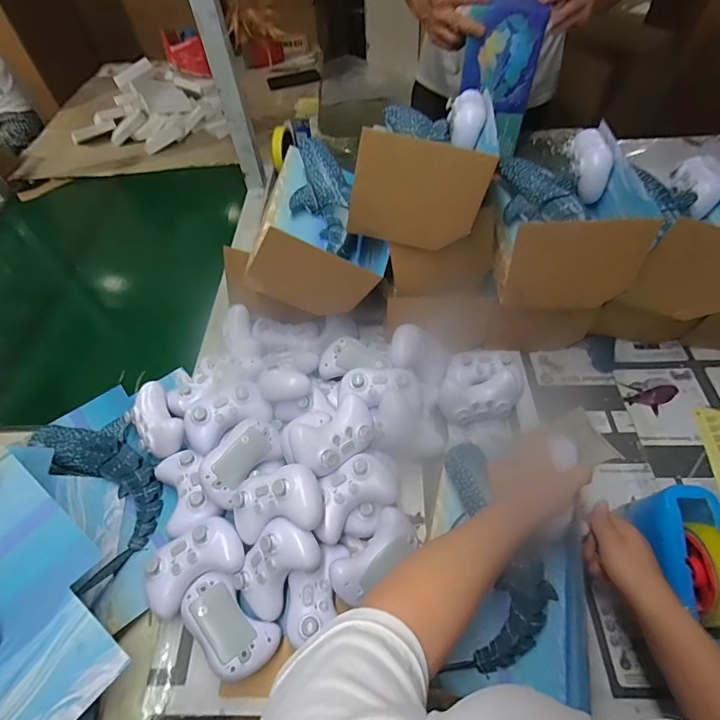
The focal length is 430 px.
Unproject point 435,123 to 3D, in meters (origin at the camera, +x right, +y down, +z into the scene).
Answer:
(0.108, -0.337, 0.611)

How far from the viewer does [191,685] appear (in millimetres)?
462

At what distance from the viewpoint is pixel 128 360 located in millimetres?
1611

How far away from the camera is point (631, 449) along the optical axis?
1.986ft

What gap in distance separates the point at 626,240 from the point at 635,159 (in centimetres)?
76.6

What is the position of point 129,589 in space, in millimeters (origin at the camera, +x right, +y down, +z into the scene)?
(-270, 268, 503)

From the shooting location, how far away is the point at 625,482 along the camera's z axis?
0.576 meters

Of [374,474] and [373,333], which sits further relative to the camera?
[373,333]

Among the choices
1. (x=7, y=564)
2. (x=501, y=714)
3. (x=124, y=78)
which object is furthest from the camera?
(x=124, y=78)

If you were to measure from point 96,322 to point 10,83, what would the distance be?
76.1 centimetres

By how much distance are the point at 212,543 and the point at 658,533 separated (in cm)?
48.9

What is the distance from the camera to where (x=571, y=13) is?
0.786 metres

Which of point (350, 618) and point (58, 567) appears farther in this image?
point (58, 567)

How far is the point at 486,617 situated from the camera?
45.9 cm

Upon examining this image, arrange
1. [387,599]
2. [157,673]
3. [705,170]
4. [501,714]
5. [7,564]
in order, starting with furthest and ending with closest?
[705,170], [157,673], [7,564], [387,599], [501,714]

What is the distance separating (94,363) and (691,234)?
5.179 ft

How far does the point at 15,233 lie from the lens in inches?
44.98

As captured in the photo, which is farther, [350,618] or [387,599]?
[387,599]

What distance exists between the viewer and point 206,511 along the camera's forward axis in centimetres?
52.3

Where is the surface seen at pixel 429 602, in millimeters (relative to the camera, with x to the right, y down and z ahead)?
(54, 189, 334)

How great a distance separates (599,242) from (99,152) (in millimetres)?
1310

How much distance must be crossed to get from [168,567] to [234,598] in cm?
8.0

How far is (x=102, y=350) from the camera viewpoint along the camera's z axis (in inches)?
58.05
